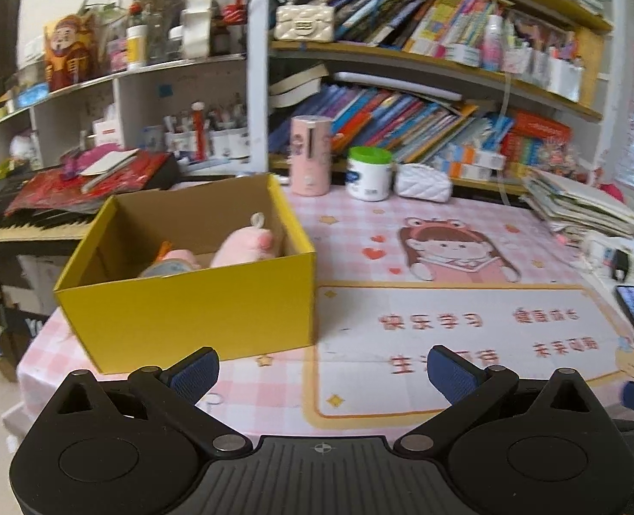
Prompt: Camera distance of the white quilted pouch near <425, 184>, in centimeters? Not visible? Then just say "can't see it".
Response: ~66.3 cm

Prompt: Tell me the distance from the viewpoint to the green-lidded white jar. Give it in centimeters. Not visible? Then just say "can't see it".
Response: ~63.1 cm

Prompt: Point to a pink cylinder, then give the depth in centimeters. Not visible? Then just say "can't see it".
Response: <311, 156>, 62.7 cm

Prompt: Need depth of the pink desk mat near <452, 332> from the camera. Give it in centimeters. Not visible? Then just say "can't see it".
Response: ~35.9 cm

